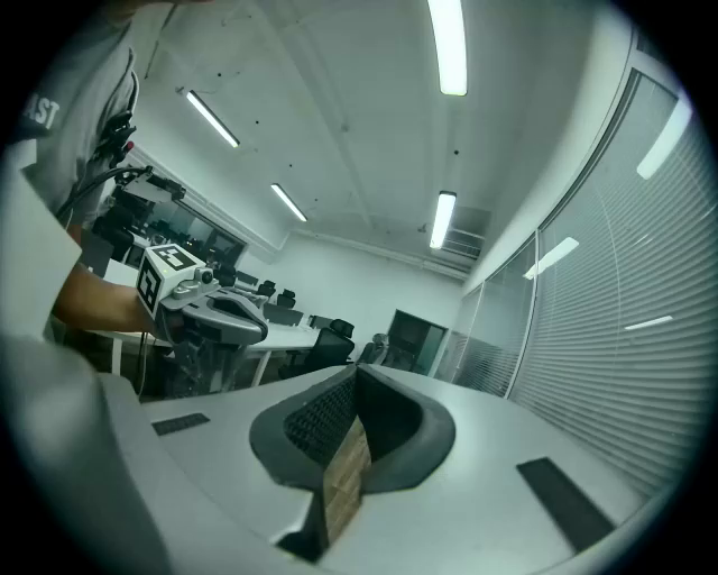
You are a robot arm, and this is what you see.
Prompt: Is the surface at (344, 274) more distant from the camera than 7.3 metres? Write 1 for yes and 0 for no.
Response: 0

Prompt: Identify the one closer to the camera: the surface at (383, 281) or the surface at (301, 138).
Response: Going with the surface at (301, 138).

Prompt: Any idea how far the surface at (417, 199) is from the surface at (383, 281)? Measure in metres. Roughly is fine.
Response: It's about 2.0 metres.

